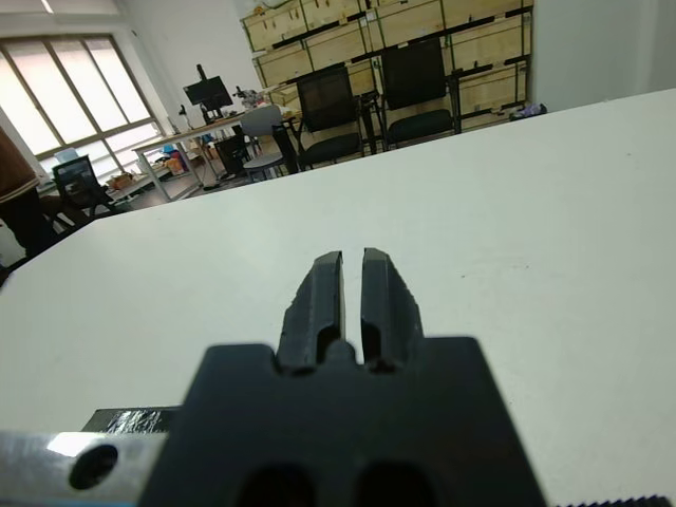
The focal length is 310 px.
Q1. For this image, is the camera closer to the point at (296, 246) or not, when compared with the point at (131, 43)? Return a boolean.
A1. True

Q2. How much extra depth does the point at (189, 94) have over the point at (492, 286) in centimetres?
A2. 315

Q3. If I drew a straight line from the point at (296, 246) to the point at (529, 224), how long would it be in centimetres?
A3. 24

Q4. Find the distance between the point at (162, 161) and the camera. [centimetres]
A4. 386

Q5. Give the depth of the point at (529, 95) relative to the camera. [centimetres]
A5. 220

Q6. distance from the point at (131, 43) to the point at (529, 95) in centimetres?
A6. 462

